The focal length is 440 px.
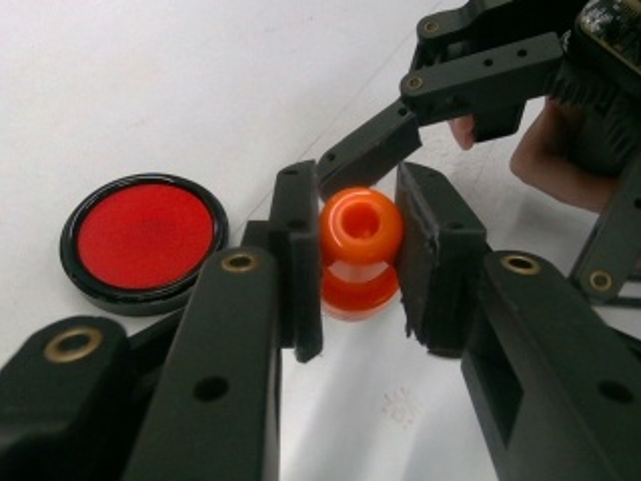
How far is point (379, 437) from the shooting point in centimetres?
16.4

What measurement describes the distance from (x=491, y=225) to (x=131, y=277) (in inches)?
7.08

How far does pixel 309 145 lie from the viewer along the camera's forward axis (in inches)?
9.83

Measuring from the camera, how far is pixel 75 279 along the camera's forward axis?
0.171 meters

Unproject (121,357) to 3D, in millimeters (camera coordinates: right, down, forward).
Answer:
(-28, 16, 61)

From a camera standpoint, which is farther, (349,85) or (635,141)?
(349,85)

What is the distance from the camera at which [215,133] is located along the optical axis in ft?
0.804

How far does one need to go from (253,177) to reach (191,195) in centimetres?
3.9

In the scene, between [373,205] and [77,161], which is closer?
[373,205]

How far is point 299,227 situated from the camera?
0.283 feet

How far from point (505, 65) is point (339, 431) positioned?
0.139m

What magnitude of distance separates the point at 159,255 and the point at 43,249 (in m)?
0.054

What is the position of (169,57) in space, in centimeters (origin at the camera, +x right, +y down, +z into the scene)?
(-9.7, -11.8, 28.0)

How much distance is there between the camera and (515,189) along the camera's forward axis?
252 mm

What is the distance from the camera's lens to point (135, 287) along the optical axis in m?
0.173

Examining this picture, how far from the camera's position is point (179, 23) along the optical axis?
30.2 centimetres

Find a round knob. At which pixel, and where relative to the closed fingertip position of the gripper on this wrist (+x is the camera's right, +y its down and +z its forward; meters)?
(359, 249), offset (0.003, 0.007, -0.005)
